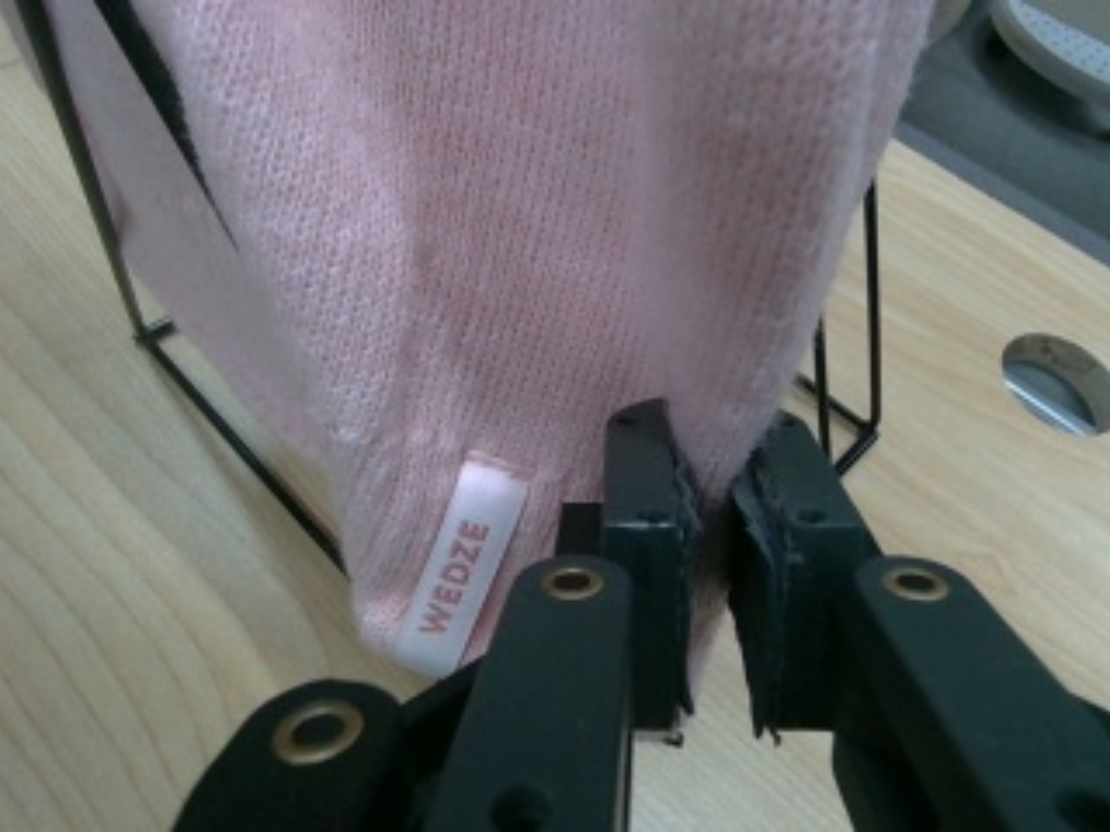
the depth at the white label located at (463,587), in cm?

14.6 cm.

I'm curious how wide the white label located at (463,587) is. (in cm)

1.3 cm.

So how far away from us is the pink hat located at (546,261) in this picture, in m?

0.113 m.

